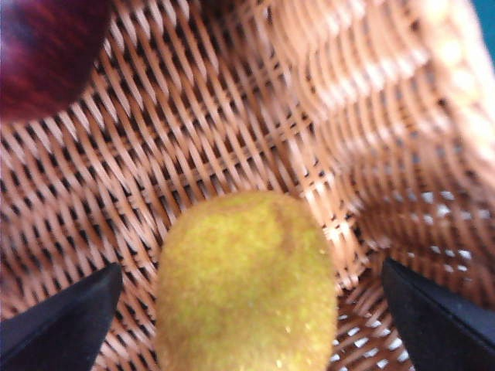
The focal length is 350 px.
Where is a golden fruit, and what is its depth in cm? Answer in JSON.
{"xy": [246, 287], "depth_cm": 9.7}
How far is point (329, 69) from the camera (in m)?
0.117
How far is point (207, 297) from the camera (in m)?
0.095
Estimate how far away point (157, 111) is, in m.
0.136
